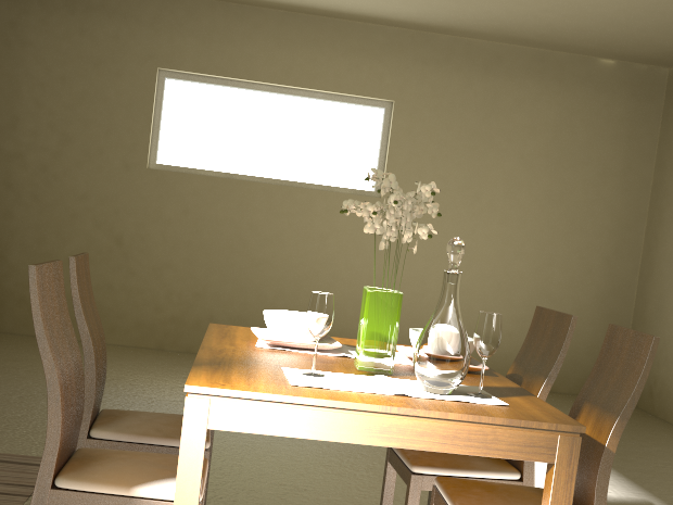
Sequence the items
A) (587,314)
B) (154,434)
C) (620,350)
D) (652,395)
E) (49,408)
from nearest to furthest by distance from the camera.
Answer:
(49,408), (620,350), (154,434), (652,395), (587,314)

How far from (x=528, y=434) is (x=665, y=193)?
6.44 metres

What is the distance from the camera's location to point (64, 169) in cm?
817

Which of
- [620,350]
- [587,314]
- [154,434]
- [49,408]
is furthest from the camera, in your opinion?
[587,314]

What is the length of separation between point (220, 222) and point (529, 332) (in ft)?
16.7

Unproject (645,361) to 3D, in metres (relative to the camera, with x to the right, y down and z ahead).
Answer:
(0.87, 0.30, 2.68)

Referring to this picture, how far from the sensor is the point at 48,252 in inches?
322

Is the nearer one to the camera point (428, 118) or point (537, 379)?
point (537, 379)

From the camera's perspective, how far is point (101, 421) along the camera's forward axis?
3185 millimetres

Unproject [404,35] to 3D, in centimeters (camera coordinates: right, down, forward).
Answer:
(58, -186, 838)

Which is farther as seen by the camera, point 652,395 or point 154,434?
point 652,395

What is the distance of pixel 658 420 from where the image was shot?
771cm

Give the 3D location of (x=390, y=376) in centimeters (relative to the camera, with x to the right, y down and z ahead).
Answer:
(16, 37, 285)

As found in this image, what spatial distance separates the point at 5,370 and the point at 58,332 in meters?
4.15

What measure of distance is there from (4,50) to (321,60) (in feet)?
8.61

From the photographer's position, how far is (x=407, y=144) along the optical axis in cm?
841

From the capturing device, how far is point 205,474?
272 centimetres

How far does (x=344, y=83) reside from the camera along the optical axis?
27.4 ft

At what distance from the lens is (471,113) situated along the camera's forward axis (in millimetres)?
8450

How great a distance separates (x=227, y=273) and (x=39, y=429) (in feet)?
11.5

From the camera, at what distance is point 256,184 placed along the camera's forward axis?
8.31 metres

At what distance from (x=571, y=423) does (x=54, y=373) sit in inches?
52.4
